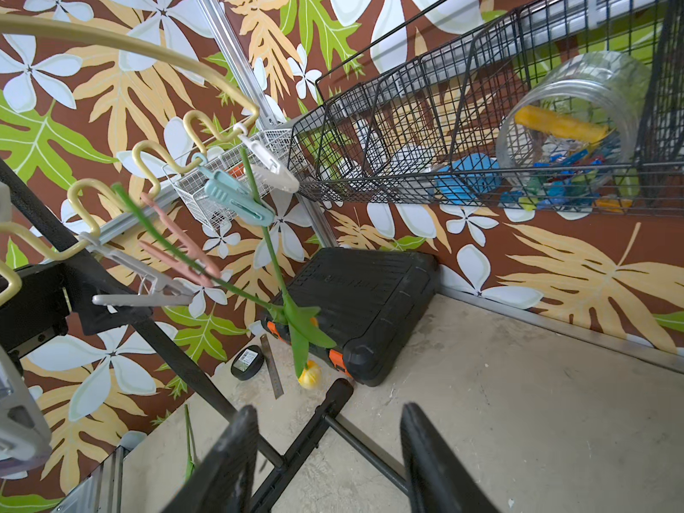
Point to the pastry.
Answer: pastry not found
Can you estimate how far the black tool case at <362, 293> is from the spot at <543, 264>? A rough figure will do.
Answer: approx. 303 mm
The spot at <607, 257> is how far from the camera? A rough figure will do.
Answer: approx. 379 mm
